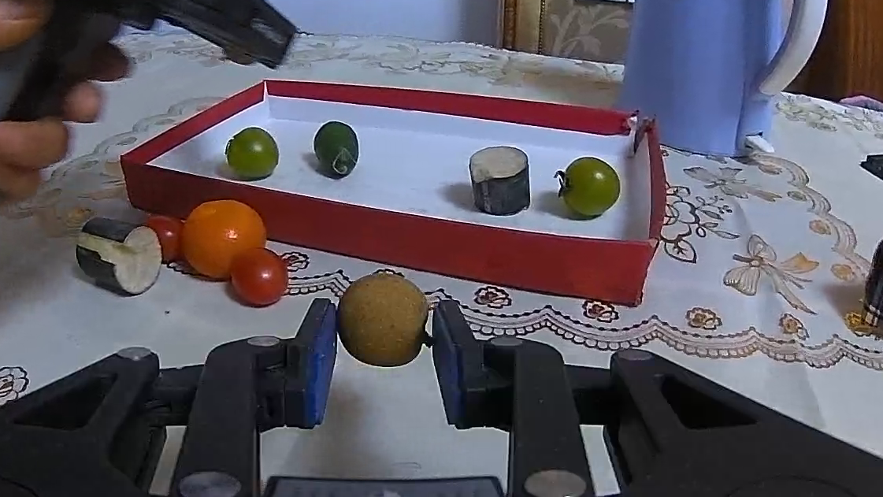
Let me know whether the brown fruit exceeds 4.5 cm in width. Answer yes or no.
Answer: No.
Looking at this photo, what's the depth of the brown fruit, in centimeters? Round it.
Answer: 13 cm, roughly.
